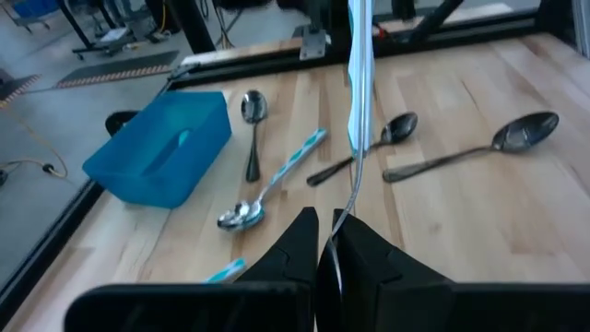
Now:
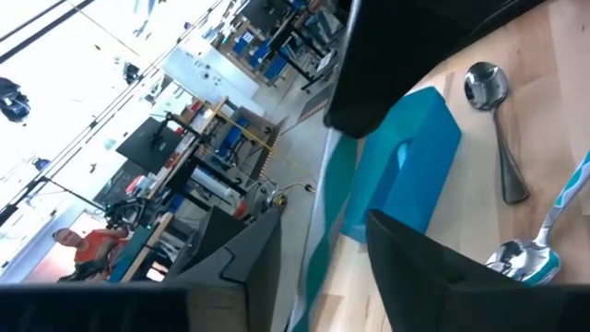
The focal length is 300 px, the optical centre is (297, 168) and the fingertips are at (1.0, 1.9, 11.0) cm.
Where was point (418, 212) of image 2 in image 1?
[187, 178]
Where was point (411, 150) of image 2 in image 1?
[190, 136]
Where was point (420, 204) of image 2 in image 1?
[190, 175]
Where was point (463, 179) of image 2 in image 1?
[224, 163]
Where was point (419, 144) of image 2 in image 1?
[199, 133]
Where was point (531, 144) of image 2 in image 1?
[268, 149]
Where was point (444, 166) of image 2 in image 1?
[214, 152]
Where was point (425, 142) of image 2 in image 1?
[203, 133]
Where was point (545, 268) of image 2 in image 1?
[255, 215]
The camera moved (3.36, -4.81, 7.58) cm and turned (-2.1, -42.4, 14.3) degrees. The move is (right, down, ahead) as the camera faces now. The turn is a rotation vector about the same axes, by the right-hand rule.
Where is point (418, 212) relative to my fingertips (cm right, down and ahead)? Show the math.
In image 1: (187, 178)
Lens distortion: small
With the camera's turn undone = (187, 178) rotated by (2.1, 42.4, -14.3) degrees = (422, 165)
Shift in y = 165 − 212 = -47 px
Pixels from centre = 165 − 168 = -3 px
Depth = (focal length × move down − pixels from centre × move ahead) / shift = (300 × (-4.81) − (-3) × 7.58) / (-47) = (-1443 − (-22.74)) / (-47) = -1420.26 / (-47) = 30.2 cm
Right of the camera = (x − centre x) × depth / focal length = (418 − 297) × 30.2 / 300 = 12.2 cm
Down from the camera = (y − centre y) × depth / focal length = (212 − 168) × 30.2 / 300 = 4.4 cm
Offset = (right, down, depth) − fingertips = (12.2, 4.4, 30.2) − (1.0, 1.9, 11.0) = (11.2, 2.5, 19.2) cm
Would closing now pinch that exact spot? no
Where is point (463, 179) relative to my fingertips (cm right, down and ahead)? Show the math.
In image 1: (224, 163)
Lens distortion: small
With the camera's turn undone = (224, 163) rotated by (2.1, 42.4, -14.3) degrees = (458, 140)
Shift in y = 140 − 179 = -39 px
Pixels from centre = 140 − 168 = -28 px
Depth = (focal length × move down − pixels from centre × move ahead) / shift = (300 × (-4.81) − (-28) × 7.58) / (-39) = (-1443 − (-212.24)) / (-39) = -1230.76 / (-39) = 31.6 cm
Right of the camera ≈ 17.7 cm
Down from the camera ≈ 1.1 cm
Offset = (right, down, depth) − fingertips = (17.7, 1.1, 31.6) − (1.0, 1.9, 11.0) = (16.7, -0.8, 20.6) cm
Would closing now pinch that exact spot? no
